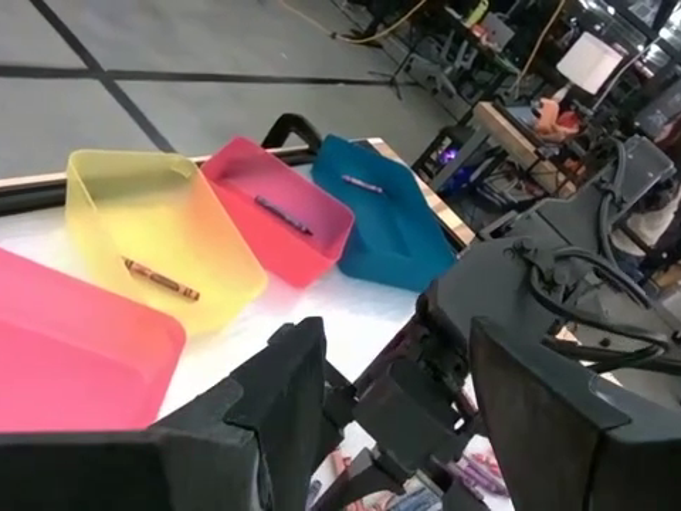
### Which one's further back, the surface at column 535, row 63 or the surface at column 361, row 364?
The surface at column 535, row 63.

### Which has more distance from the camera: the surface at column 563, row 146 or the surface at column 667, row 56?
The surface at column 667, row 56.

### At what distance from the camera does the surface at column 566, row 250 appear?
About 28 cm.

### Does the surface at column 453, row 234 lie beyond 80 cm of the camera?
Yes.

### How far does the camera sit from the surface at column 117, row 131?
About 198 cm.

